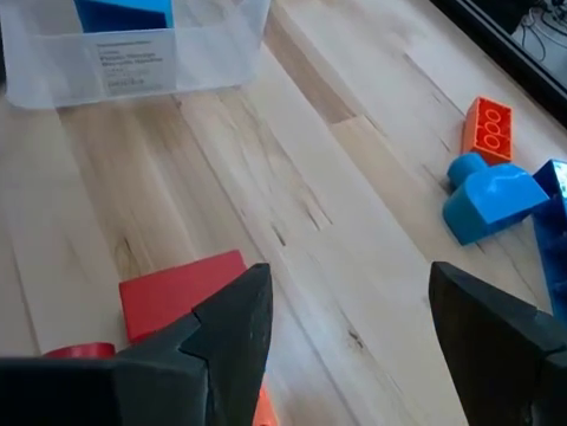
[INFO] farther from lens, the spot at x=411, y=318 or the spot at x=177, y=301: the spot at x=411, y=318
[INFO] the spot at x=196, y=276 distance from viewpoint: 19.5 centimeters
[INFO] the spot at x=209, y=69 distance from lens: 31.1 centimeters
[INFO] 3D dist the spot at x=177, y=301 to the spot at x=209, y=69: 19.9 centimeters
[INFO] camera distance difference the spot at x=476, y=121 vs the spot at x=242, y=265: 9.6 centimeters
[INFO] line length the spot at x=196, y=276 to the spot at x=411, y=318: 13.0 centimeters
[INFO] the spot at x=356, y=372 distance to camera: 20.8 centimeters
